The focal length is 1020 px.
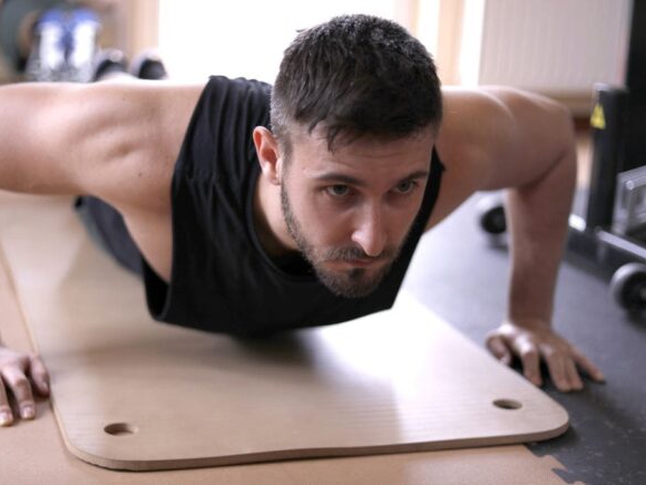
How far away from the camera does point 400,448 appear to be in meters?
1.47

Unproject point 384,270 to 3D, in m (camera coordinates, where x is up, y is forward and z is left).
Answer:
(-0.04, 1.41, -0.09)

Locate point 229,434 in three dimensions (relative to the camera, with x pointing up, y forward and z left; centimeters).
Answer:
(-28, 147, 13)

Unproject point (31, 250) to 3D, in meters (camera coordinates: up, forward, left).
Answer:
(-0.02, 2.29, 0.66)

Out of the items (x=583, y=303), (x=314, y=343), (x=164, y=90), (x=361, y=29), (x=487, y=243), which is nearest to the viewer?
(x=361, y=29)

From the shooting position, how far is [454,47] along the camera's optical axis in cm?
427

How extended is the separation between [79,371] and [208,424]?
28 cm

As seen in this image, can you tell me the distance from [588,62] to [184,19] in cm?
163

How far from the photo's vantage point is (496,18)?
4.00 m

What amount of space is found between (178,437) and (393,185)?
49 cm

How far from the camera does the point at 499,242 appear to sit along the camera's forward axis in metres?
2.61

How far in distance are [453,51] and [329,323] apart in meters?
2.76

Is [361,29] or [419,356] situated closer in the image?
[361,29]

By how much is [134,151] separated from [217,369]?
0.42 m

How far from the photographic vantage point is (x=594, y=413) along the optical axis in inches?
65.4

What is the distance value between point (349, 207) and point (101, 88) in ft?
1.53

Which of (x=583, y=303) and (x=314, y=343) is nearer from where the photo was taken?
(x=314, y=343)

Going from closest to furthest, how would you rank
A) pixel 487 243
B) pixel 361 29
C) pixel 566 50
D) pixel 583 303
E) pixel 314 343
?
pixel 361 29, pixel 314 343, pixel 583 303, pixel 487 243, pixel 566 50

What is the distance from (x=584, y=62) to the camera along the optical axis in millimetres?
4102

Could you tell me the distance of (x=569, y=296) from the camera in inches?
88.2

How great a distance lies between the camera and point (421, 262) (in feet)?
7.93

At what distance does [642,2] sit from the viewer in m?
2.39
